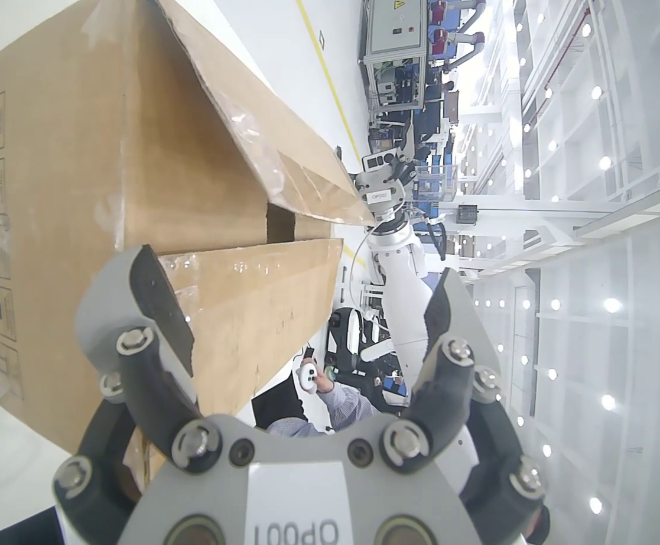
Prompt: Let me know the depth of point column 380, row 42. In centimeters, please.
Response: Roughly 371.6cm from the viewpoint.

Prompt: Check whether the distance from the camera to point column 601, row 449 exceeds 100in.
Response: yes

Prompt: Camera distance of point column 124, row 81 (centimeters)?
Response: Somewhere near 9.5cm.

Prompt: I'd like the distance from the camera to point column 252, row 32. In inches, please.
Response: It's roughly 56.4in from the lens.

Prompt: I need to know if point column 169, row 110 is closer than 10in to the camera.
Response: yes

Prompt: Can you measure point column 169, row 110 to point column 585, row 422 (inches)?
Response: Somewhere around 252.4in.

